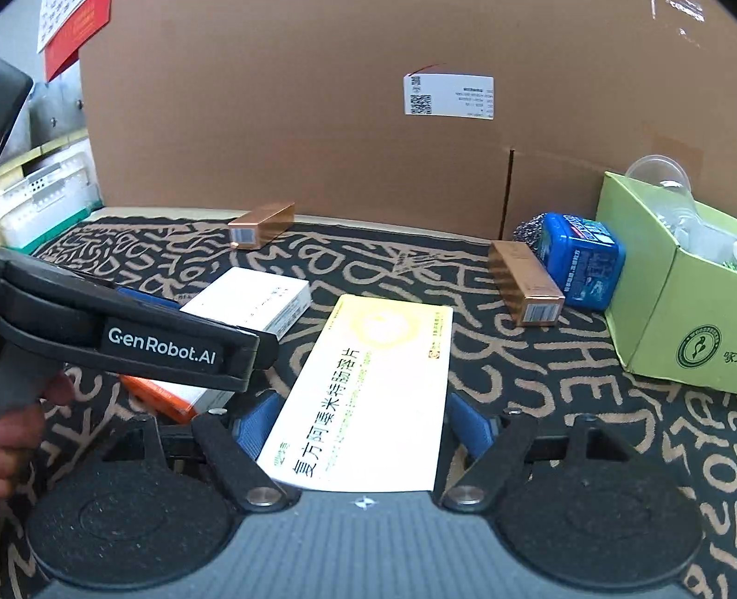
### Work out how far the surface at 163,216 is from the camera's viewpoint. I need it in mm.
398

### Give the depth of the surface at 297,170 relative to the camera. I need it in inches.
13.8

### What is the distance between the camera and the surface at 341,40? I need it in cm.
25.6

